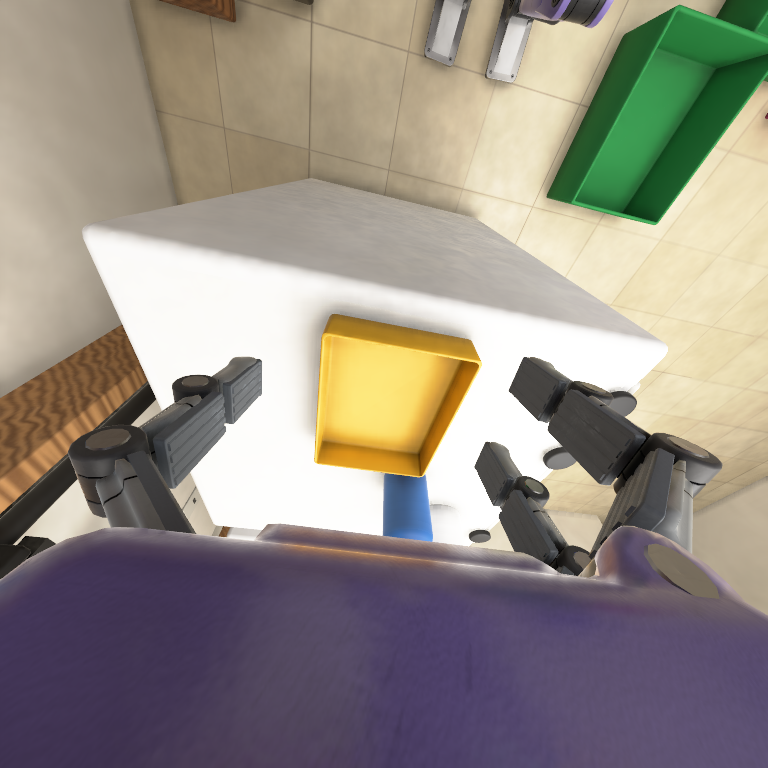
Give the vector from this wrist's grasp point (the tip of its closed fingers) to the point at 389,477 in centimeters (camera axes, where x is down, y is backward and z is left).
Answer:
(16.7, -35.6, -1.0)

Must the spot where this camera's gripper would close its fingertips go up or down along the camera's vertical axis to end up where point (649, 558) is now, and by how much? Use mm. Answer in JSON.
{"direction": "down", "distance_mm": 17}

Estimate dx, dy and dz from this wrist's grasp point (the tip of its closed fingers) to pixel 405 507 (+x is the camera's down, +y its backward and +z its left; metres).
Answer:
(0.196, -0.299, -0.035)

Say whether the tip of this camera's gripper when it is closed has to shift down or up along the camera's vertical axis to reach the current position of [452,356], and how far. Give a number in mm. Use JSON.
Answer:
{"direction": "up", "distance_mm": 37}

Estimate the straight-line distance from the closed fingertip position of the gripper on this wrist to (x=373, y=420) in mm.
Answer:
288

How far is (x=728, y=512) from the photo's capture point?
244.9 centimetres

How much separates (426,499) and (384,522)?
0.08m

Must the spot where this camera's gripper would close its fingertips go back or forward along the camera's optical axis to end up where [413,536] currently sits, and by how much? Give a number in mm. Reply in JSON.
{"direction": "forward", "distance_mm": 270}

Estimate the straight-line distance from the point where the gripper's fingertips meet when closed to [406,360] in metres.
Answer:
0.21

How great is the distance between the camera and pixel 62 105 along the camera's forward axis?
0.68 m

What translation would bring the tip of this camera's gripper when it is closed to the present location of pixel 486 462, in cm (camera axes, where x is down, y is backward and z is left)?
(3.7, -0.7, -5.8)

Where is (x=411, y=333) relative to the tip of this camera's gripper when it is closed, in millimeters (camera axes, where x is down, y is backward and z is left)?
(-66, -169, -32)

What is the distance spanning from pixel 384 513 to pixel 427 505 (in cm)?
7.5

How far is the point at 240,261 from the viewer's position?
11.38 inches

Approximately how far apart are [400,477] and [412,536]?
99 mm

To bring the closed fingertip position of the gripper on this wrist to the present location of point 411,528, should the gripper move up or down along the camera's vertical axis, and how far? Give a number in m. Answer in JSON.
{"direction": "down", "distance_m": 0.218}

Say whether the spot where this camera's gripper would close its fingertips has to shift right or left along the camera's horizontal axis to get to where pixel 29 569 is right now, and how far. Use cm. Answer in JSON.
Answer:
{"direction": "left", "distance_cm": 3.0}

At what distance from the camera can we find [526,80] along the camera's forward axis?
2.897 feet

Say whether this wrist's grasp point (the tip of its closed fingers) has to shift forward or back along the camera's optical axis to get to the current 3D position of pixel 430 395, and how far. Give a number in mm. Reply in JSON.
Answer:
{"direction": "forward", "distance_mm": 247}

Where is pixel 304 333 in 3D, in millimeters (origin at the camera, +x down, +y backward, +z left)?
(-63, -338, 99)
